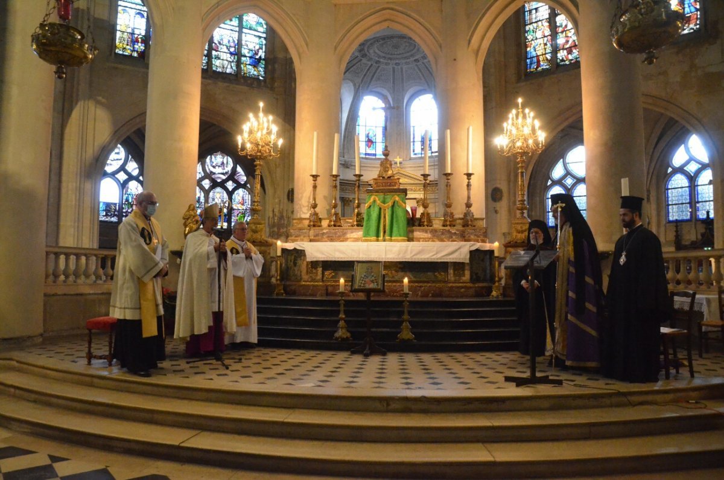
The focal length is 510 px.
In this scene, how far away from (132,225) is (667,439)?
18.0 ft

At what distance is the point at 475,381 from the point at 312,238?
615 centimetres

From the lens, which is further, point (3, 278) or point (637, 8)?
point (3, 278)

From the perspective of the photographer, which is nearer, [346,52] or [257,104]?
[346,52]

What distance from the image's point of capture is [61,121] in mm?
14828

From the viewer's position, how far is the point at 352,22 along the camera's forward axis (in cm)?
1370

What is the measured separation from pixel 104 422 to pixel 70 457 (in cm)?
51

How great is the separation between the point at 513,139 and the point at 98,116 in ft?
40.5

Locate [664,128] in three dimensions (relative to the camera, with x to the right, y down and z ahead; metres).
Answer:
(10.32, -3.81, 17.28)

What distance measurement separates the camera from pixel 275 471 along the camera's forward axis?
374 cm

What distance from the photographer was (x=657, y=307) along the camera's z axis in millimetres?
4961

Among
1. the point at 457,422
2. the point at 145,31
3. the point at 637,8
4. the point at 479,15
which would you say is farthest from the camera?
the point at 145,31

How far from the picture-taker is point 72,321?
8.89 m

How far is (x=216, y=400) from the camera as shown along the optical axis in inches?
185

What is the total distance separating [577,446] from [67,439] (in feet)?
13.9

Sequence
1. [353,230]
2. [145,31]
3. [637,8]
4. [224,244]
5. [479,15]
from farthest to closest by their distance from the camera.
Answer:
[145,31] → [479,15] → [353,230] → [224,244] → [637,8]

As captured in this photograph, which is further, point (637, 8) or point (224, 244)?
point (224, 244)

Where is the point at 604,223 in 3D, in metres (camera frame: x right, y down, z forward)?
(4.41, -0.30, 9.20)

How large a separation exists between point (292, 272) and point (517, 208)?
4.52m

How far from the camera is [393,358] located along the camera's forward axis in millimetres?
6719

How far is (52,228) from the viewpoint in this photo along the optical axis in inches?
568

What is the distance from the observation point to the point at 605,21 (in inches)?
374

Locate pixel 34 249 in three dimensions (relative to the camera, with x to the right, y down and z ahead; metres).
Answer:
(-4.92, 0.14, 7.62)
